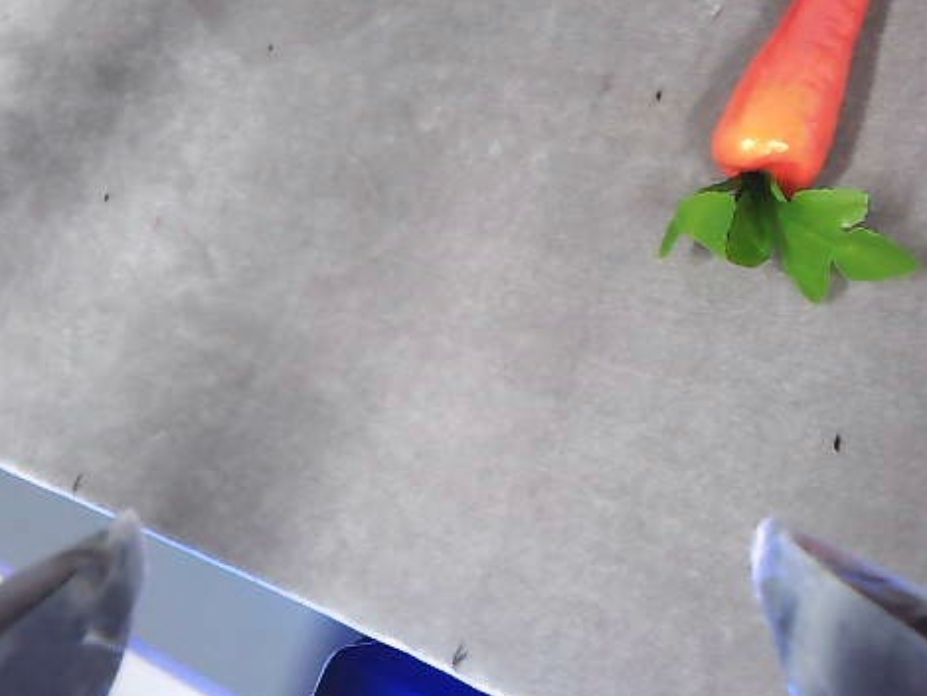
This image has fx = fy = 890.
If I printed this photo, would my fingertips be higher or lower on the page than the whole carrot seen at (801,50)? lower
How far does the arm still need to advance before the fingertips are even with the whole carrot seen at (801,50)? around 23.8 centimetres
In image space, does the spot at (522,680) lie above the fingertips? no
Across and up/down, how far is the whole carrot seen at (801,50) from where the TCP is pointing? 12.9 centimetres to the right; 6.4 centimetres up
